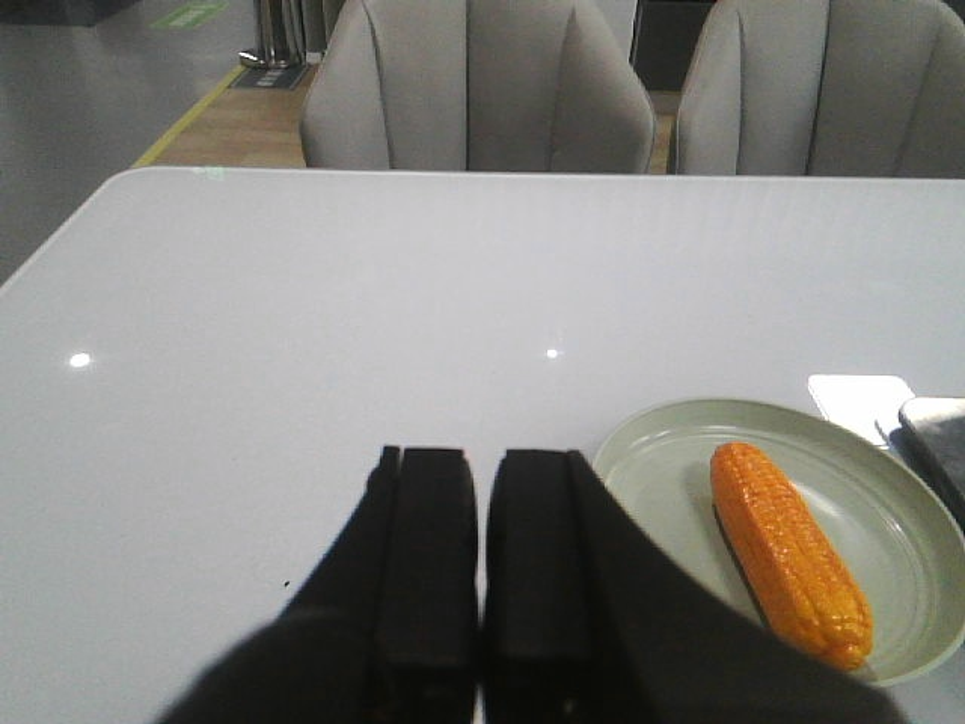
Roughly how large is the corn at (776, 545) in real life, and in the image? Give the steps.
True span ≈ 12.9 cm
Endpoints: (717, 449), (853, 669)
Apparent span = sqrt((853 - 717)^2 + (669 - 449)^2) = 259 px
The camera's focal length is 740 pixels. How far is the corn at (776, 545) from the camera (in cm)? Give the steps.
Depth = focal length * true span / apparent span = 740 * 12.9 / 259 = 36.9 cm
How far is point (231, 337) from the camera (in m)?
0.575
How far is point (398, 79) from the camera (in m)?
1.042
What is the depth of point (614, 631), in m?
0.070
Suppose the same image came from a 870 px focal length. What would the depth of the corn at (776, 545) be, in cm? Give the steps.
Depth = focal length * true span / apparent span = 870 * 12.9 / 259 = 43.3 cm
